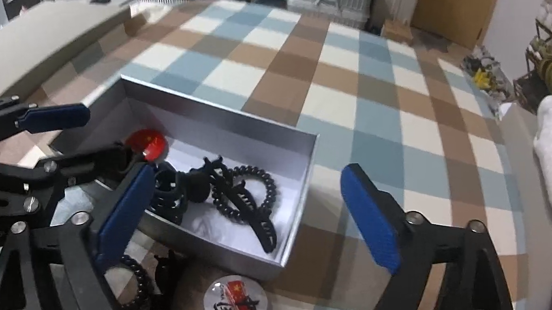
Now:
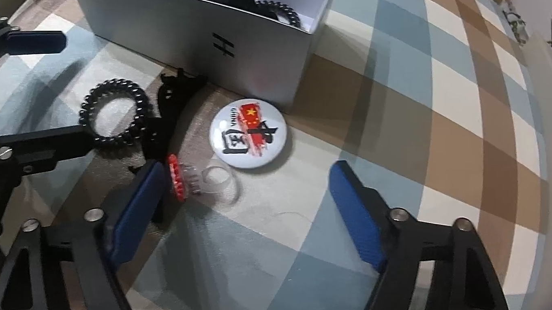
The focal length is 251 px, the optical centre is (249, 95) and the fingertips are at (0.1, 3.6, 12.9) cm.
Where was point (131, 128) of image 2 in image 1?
[136, 299]
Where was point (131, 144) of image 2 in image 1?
out of view
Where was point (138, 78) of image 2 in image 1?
[132, 249]
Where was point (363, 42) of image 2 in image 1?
[338, 196]
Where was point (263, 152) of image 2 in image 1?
out of view
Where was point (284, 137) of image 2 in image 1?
[265, 307]
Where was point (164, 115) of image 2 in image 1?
[163, 292]
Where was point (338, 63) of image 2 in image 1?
[313, 226]
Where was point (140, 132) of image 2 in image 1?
[145, 302]
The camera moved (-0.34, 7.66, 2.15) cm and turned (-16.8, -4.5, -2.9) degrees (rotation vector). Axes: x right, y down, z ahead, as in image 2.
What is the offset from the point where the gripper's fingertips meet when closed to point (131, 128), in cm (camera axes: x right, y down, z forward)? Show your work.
In image 1: (136, 299)
Lens distortion: too large to triangulate
Depth ≈ 13.4 cm
Right of the camera ≈ -6.9 cm
Down from the camera ≈ 1.9 cm
From the fingertips = (right, down, depth) − fingertips = (-6.9, 1.9, 13.4) − (0.1, 3.6, 12.9) = (-7.0, -1.7, 0.5) cm
Between the fingers? no
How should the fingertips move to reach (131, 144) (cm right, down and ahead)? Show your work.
In image 1: out of view, so can't triangulate
Depth ≈ 13.5 cm
Right of the camera ≈ -7.0 cm
Down from the camera ≈ 2.9 cm
From the fingertips = (right, down, depth) − fingertips = (-7.0, 2.9, 13.5) − (0.1, 3.6, 12.9) = (-7.1, -0.7, 0.6) cm
Between the fingers? no
